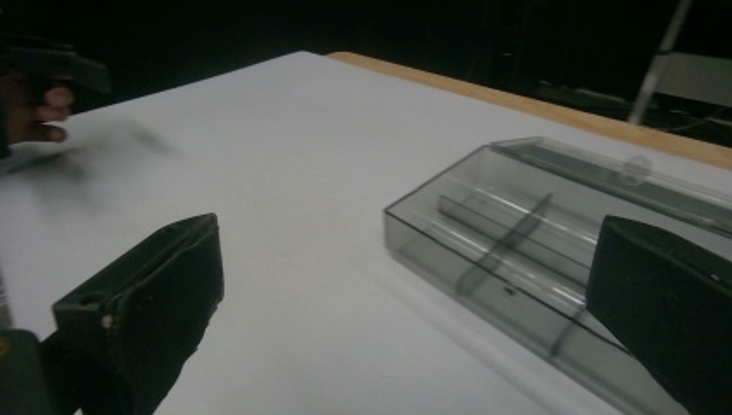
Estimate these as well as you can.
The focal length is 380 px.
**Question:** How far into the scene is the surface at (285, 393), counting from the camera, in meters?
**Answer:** Looks like 0.198 meters.

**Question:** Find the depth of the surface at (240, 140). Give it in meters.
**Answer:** About 0.427 meters from the camera.

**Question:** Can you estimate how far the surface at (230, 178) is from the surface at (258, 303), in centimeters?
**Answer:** Straight line: 16.3 centimeters.

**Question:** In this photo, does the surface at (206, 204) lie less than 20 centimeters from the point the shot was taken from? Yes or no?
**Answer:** No.

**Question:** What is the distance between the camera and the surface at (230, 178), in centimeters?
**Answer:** Close to 36.5 centimeters.

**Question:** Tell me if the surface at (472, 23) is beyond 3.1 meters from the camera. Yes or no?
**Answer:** No.

